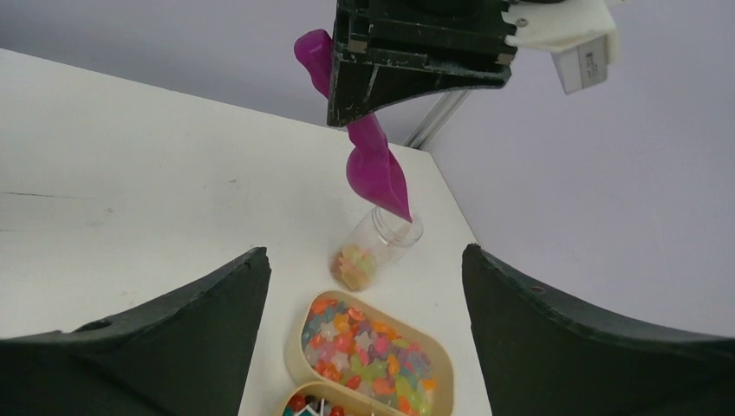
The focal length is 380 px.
<question>is the camera less than 100 cm away from the surface at [569, 152]
True or false?</question>
<answer>true</answer>
<question>How far back from the lens is the surface at [450, 328]? Report lengths in centimeters. Tell me briefly.</question>
<answer>Estimated at 53.1 cm.</answer>
<question>Estimate the distance between the camera and the surface at [167, 52]. Report lengths in centimeters. Tell me briefly.</question>
<answer>About 54.0 cm from the camera.</answer>
